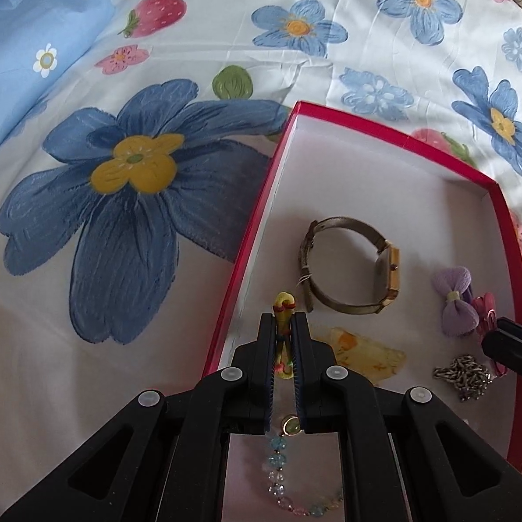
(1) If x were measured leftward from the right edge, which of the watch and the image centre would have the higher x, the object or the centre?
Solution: the centre
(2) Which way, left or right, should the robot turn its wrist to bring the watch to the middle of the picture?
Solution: right
